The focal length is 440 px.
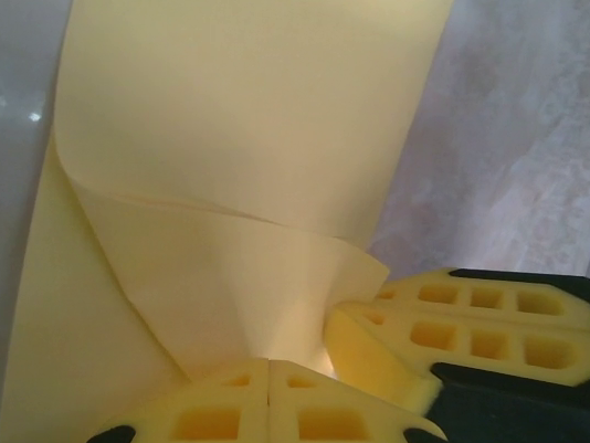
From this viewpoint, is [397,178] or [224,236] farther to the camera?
[397,178]

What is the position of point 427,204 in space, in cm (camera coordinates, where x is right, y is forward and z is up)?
(4.7, 15.8, 0.6)

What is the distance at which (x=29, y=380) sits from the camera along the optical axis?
0.225ft

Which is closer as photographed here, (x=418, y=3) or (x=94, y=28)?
(x=94, y=28)

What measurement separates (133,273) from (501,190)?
18.5 centimetres

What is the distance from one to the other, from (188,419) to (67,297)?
28mm

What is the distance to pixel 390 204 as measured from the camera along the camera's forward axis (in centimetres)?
13.9

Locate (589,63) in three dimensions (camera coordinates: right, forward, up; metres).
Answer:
(0.172, 0.264, 0.093)

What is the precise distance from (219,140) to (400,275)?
96 millimetres

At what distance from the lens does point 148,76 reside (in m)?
0.07

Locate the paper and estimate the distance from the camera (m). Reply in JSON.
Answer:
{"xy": [251, 120], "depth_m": 0.089}

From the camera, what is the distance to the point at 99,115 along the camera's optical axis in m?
0.07

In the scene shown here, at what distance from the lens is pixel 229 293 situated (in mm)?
95

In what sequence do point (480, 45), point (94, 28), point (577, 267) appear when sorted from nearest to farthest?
point (94, 28) → point (480, 45) → point (577, 267)

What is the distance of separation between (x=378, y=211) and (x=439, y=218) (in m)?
0.04

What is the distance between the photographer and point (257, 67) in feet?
0.28

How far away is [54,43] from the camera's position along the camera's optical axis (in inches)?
2.33

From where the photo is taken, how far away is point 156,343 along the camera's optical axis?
85 millimetres
